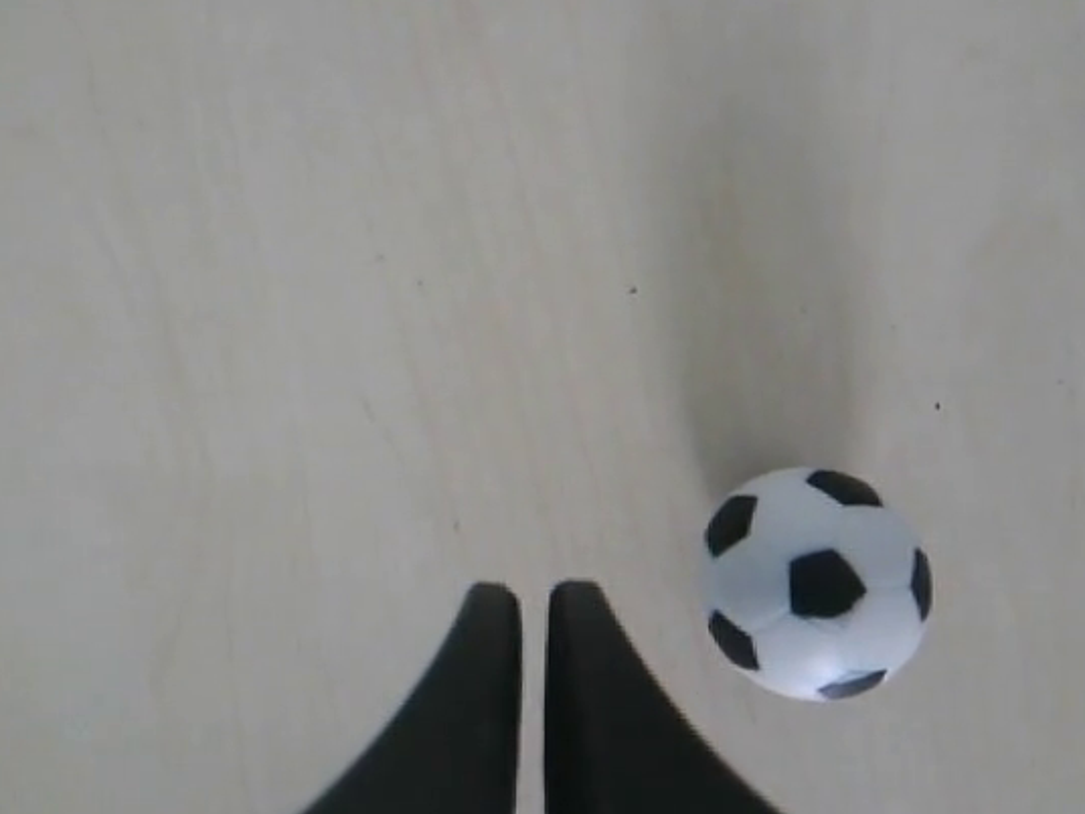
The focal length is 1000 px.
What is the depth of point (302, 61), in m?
0.168
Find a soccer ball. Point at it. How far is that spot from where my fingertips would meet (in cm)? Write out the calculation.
Where the fingertips would meet: pixel (536, 655), depth ≈ 12.0 cm
Soccer ball: pixel (816, 572), depth ≈ 13.9 cm
Ahead = object depth - fingertip depth = 13.9 - 12.0 = 1.9 cm
Right of the fingertips ≈ 3.9 cm
Down from the fingertips ≈ -0.7 cm
Distance = sqrt(ahead^2 + right^2 + down^2) = sqrt(1.9^2 + 3.9^2 + (-0.7)^2) = 4.4 cm
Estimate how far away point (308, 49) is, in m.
0.167
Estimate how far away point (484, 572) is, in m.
0.175
